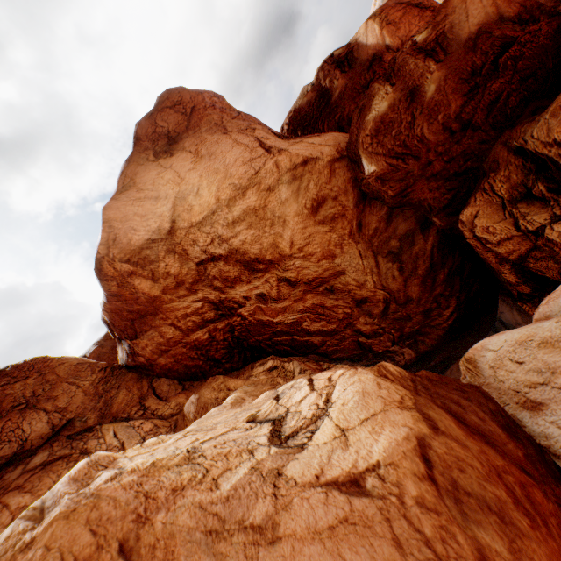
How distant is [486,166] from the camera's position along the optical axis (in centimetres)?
1220

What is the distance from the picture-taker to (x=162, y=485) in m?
4.84

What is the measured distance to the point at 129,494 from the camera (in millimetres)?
4613

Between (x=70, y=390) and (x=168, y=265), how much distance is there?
464 inches

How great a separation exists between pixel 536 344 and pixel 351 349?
1295 cm

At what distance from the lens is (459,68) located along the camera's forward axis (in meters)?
11.1

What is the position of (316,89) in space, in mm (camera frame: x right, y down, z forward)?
(3664, -19679, 28953)

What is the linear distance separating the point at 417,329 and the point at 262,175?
12952mm

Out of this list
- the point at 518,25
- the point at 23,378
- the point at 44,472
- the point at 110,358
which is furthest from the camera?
the point at 110,358

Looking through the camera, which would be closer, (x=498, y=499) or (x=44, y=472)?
(x=498, y=499)

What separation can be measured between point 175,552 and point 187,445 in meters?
2.52

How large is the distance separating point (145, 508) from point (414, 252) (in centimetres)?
1498

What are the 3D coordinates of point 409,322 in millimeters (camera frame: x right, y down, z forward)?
(7541, 2428, 16359)

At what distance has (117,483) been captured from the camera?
480 cm

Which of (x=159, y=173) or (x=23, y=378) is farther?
(x=23, y=378)

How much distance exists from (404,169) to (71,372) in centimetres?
2519

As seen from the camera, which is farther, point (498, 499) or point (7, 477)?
point (7, 477)

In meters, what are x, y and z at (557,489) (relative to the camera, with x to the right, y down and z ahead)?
(5.23, 3.95, 5.30)

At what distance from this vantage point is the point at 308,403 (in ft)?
22.3

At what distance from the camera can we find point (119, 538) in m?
4.00

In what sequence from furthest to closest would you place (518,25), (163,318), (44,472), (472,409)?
(163,318) > (44,472) > (518,25) > (472,409)

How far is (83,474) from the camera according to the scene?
5246mm

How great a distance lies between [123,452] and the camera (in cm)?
639
